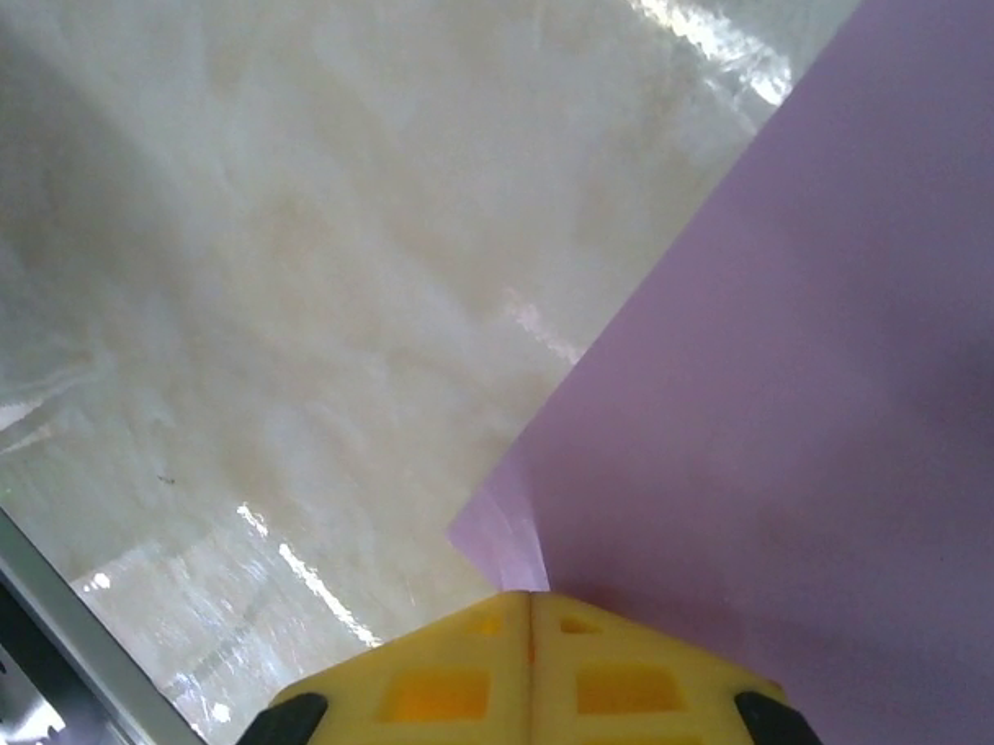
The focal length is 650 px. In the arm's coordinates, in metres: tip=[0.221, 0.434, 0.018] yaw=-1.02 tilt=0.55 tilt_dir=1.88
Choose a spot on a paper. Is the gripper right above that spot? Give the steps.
Paper: at (818, 392)
Where the gripper would land: (547, 602)
Offset right in the image ≈ 0.034 m
Offset up in the image ≈ 0.039 m
Image right, in the arm's axes = (cos(yaw), sin(yaw)) = (cos(-1.02), sin(-1.02)) = (0.523, -0.852)
Image up, in the arm's axes = (-sin(yaw), cos(yaw)) = (0.852, 0.523)
Move = offset right × image right + offset up × image up = 0.034 × (0.523, -0.852) + 0.039 × (0.852, 0.523) = (0.051, -0.009) m
Goal = tip + move = (0.221, 0.434) + (0.051, -0.009) = (0.272, 0.425) m
Distance to move = √(0.051² + (-0.009)²) = 0.052 m
Lined up (within 0.02 m)? 0.052 ≥ 0.02, so no
